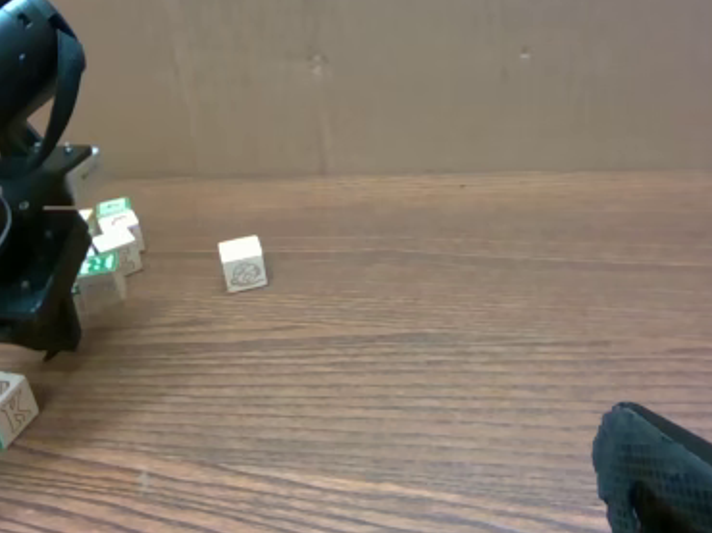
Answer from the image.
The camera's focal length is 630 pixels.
### I need to line up with the cube at pixel (x=241, y=260). How far sideways?
(A) 4.4 cm left (B) 4.4 cm right
(A)

### How far forward is the cube at pixel (x=241, y=260), measured from the fingertips along where the gripper points?
(A) 165.1 cm (B) 33.0 cm (C) 56.4 cm (D) 96.5 cm
(B)

